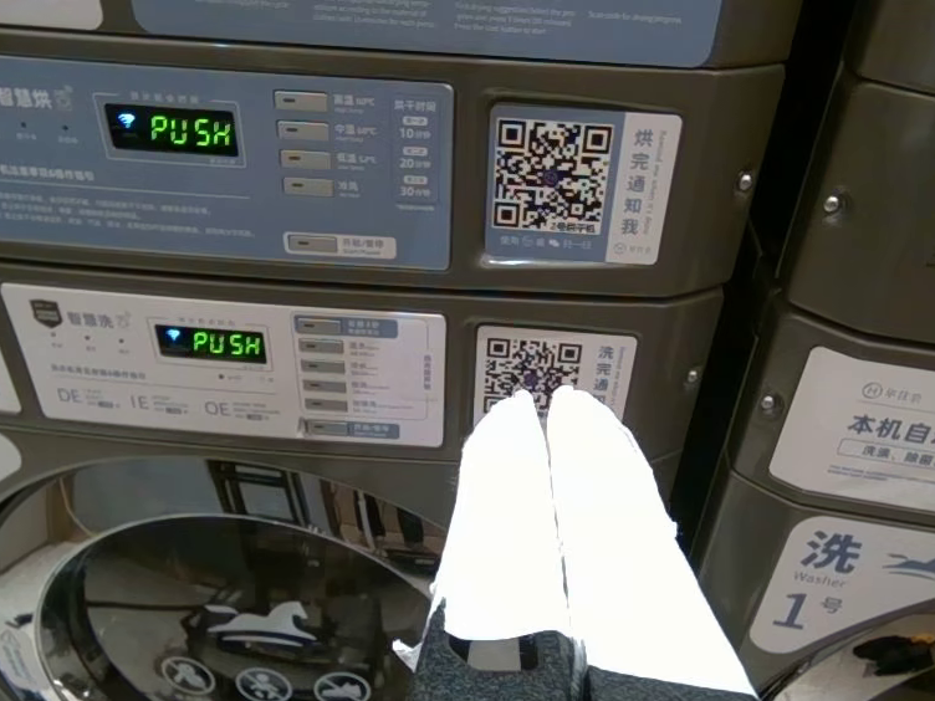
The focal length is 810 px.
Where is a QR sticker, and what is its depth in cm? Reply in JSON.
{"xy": [553, 153], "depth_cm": 43.5}
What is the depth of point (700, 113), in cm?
41.7
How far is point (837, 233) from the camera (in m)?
0.449
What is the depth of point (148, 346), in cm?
52.2
